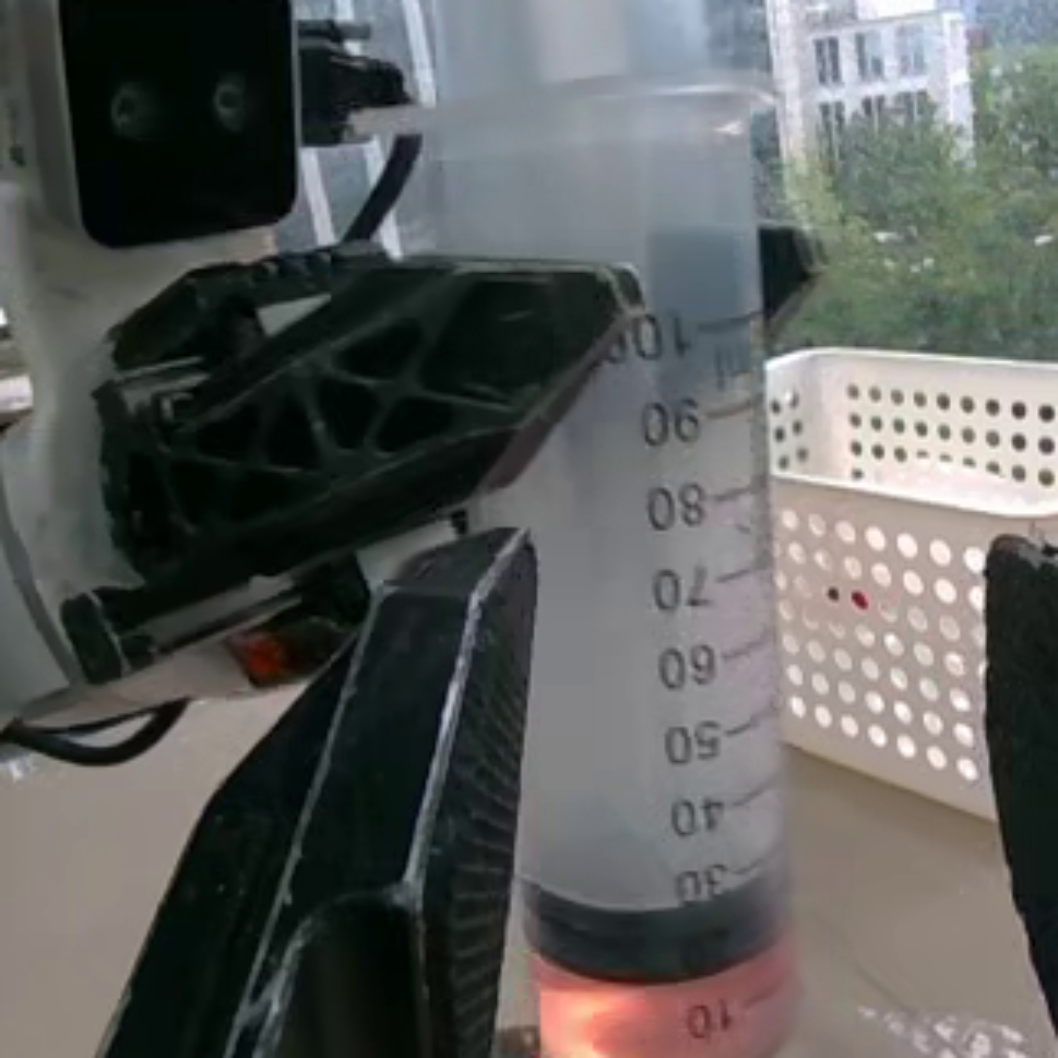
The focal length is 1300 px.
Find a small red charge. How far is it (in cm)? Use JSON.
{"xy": [656, 1010], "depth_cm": 18.8}
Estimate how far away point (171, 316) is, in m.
0.195
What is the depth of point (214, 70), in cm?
20.1
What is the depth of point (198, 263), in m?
0.205
